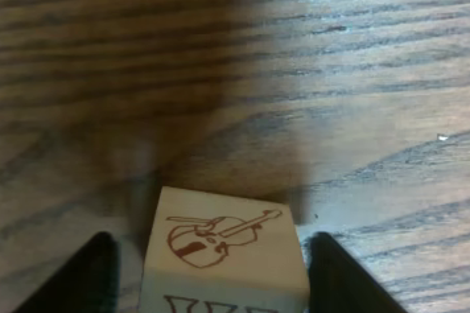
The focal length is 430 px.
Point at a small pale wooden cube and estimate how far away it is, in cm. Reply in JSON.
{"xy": [226, 288], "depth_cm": 7.7}
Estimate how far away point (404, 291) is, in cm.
11.2
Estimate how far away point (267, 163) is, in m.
0.101
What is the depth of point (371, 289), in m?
0.069
